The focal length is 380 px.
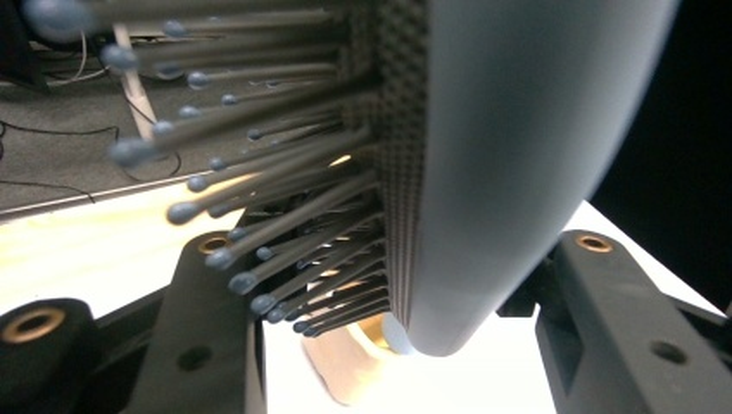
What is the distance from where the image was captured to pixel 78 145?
4.078 feet

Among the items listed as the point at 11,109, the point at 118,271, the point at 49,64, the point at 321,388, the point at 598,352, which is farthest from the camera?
the point at 49,64

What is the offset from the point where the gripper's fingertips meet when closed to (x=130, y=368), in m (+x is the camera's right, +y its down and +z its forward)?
(-0.045, 0.032, -0.043)

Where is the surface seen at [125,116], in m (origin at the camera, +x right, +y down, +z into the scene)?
(-0.894, -0.338, 1.378)

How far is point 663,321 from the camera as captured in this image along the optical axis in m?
0.06

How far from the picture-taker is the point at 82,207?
0.37 metres

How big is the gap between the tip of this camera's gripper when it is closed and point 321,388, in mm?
236

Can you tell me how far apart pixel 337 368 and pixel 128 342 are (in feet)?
0.65

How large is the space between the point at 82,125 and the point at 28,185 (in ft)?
0.99

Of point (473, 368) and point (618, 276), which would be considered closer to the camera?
point (618, 276)

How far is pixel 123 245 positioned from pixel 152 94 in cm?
141.1

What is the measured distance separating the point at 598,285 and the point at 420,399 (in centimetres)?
27.2

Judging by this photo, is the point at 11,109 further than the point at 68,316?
Yes

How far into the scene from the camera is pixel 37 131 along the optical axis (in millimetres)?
1250

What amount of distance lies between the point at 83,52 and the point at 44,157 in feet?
1.96

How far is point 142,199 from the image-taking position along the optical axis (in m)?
0.39

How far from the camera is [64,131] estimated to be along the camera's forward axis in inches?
50.13

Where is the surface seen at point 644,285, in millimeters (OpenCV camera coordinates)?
(51, 14, 67)

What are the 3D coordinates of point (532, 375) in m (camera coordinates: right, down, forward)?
(0.150, 0.151, 0.336)

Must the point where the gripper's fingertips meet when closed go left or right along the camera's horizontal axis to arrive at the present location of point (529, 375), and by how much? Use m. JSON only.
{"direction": "right", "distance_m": 0.141}

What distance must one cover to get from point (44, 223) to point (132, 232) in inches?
2.97

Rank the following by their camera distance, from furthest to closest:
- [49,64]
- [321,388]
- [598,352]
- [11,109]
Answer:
[49,64]
[11,109]
[321,388]
[598,352]

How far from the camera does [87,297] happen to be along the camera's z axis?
294 millimetres

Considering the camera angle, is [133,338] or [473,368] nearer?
[133,338]

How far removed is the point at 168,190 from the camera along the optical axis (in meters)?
0.40

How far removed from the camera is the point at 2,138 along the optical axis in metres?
1.20

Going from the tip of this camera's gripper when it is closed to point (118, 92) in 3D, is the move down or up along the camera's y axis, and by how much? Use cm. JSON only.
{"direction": "up", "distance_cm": 44.9}
